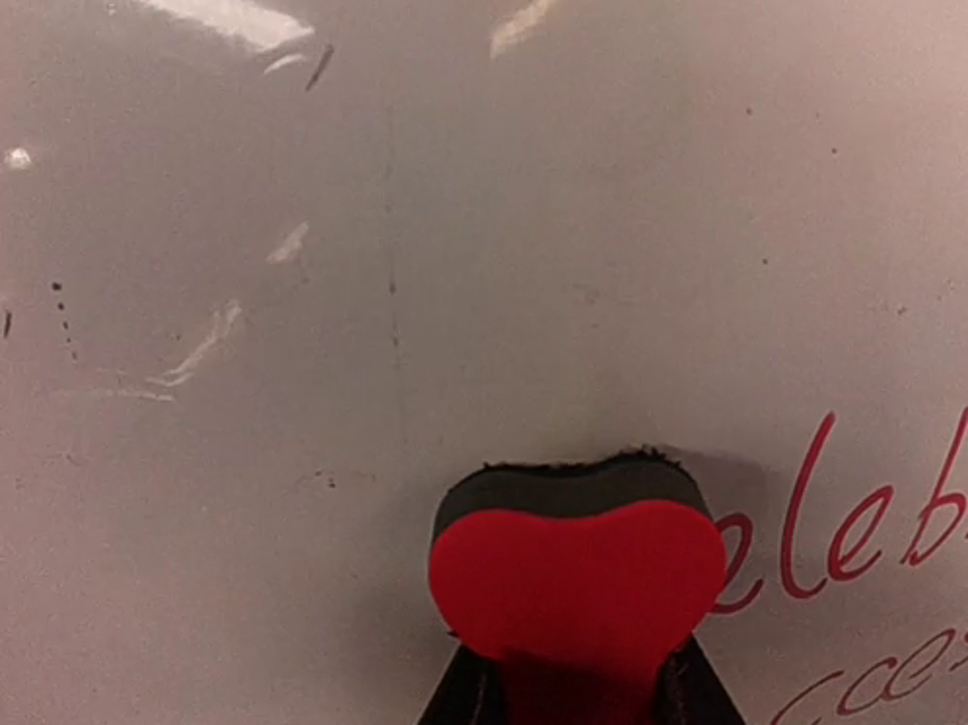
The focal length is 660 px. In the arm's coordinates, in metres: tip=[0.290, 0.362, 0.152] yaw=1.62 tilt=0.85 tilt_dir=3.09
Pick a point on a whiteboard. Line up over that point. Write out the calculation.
Whiteboard: at (348, 203)
Where the gripper would land: (580, 646)
Error right in the image ≈ -0.030 m
Error up in the image ≈ 0.054 m
Image right, in the arm's axes = (cos(yaw), sin(yaw)) = (cos(1.62), sin(1.62)) = (-0.049, 0.999)
Image up, in the arm's axes = (-sin(yaw), cos(yaw)) = (-0.999, -0.049)
Move = error right * image right + error up * image up = -0.030 * (-0.049, 0.999) + 0.054 * (-0.999, -0.049) = (-0.052, -0.033) m
New position = tip + move = (0.290, 0.362) + (-0.052, -0.033) = (0.238, 0.329) m
Length of the move = sqrt((-0.052)^2 + (-0.033)^2) = 0.062 m
Lined up before the move (within 0.02 m)? 0.062 >= 0.02, so no
